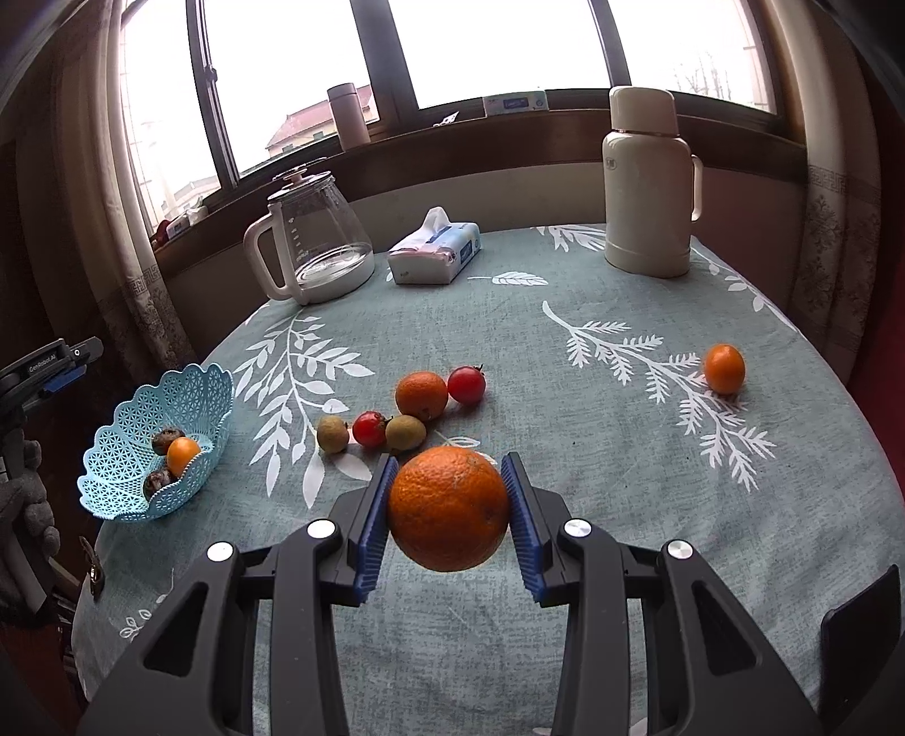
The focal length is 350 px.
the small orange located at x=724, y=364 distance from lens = 0.205 metres
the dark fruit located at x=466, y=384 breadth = 0.029 metres
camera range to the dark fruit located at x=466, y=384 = 0.263 metres
